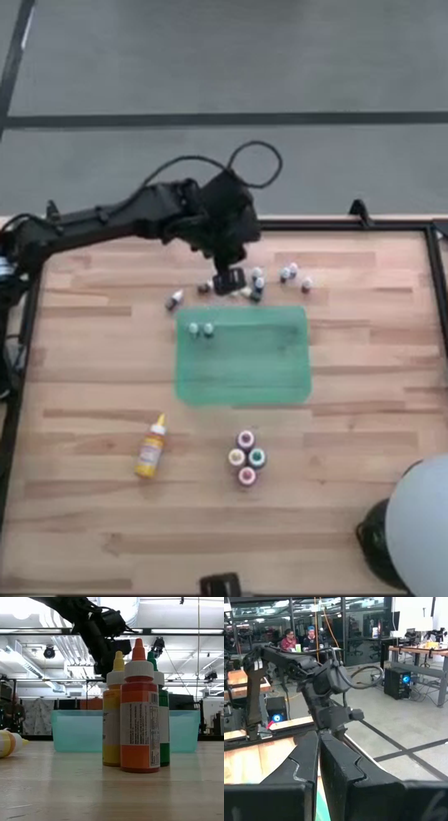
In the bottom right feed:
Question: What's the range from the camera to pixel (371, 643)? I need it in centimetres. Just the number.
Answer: 530.4

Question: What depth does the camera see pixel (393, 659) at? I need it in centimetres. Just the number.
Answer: 392.5

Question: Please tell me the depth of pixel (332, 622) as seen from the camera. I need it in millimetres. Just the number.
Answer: 4810

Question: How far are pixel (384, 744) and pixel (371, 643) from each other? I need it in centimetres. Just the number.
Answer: 354.0

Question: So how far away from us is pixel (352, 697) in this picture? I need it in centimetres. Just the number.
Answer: 399.4

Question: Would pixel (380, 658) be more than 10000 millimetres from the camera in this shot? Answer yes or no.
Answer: no

